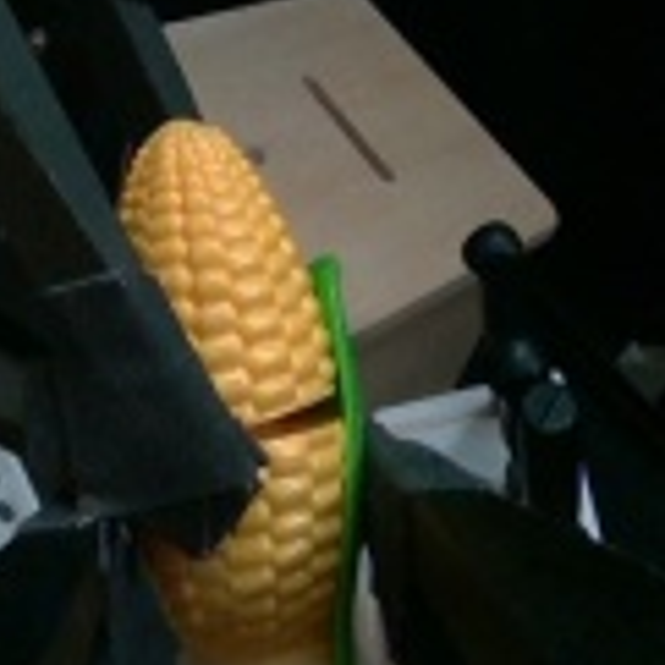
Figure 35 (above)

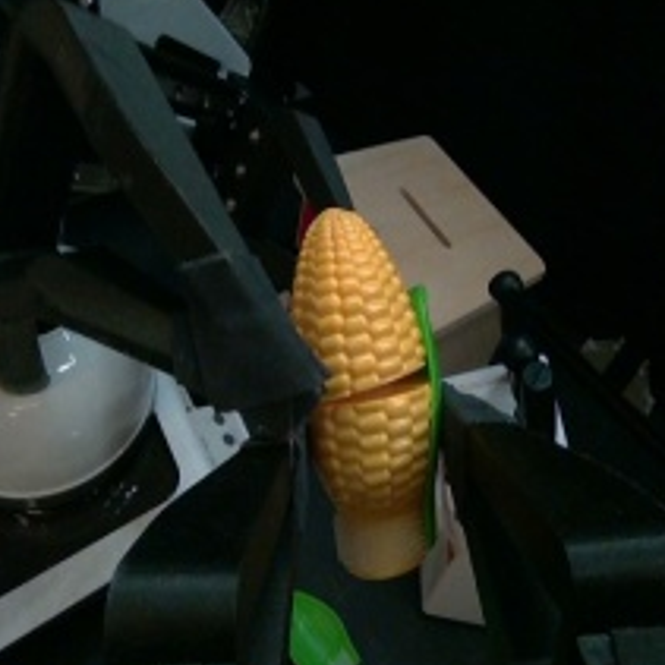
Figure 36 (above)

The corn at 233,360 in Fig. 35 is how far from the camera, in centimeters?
Around 12.0 centimeters.
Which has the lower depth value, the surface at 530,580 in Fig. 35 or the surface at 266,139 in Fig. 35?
The surface at 530,580 in Fig. 35 is closest.
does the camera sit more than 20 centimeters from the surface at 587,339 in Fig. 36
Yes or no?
yes
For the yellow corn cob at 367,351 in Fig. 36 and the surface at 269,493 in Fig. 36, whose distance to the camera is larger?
The yellow corn cob at 367,351 in Fig. 36, it's more distant.
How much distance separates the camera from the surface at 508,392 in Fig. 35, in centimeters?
That's 23.6 centimeters.
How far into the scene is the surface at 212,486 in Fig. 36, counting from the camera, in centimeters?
About 9.5 centimeters.
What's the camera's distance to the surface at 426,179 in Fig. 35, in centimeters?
Somewhere near 38.6 centimeters.
